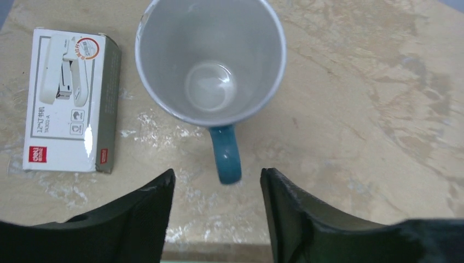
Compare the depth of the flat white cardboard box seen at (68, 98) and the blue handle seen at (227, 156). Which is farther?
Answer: The flat white cardboard box is further away.
